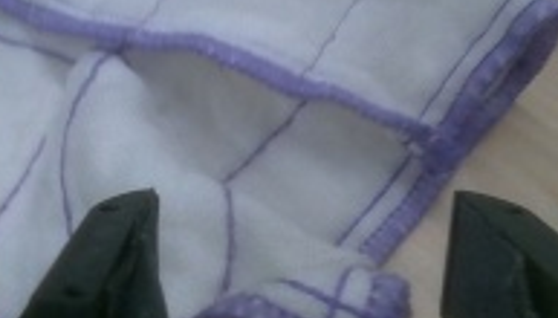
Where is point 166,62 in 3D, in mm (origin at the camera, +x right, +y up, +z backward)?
(-33, 28, -181)

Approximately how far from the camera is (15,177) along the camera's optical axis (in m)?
0.17

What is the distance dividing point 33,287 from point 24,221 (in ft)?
0.06

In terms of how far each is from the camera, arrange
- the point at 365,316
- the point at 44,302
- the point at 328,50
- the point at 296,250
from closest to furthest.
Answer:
1. the point at 44,302
2. the point at 365,316
3. the point at 296,250
4. the point at 328,50

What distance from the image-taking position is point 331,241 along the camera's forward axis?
16.1 centimetres

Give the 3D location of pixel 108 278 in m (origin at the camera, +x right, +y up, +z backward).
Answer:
(-0.021, -0.014, -0.074)

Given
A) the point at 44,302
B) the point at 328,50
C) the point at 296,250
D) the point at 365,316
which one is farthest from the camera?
the point at 328,50

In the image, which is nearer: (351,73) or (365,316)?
(365,316)

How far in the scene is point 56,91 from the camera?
0.18m

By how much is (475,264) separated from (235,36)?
104mm

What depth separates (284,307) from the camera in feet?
0.42

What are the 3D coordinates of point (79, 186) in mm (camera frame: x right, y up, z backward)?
(-53, -7, -165)

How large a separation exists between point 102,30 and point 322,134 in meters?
0.07

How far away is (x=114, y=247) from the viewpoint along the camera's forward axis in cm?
8.1

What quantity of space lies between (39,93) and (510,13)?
0.13 metres

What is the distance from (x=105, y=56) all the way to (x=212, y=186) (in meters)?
0.05

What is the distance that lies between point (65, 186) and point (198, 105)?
43 millimetres

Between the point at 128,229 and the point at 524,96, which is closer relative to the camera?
the point at 128,229

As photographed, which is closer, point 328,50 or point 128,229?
point 128,229

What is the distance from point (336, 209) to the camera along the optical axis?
0.538 ft

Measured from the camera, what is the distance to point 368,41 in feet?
0.57

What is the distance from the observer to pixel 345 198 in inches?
6.50

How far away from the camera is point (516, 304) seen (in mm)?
82
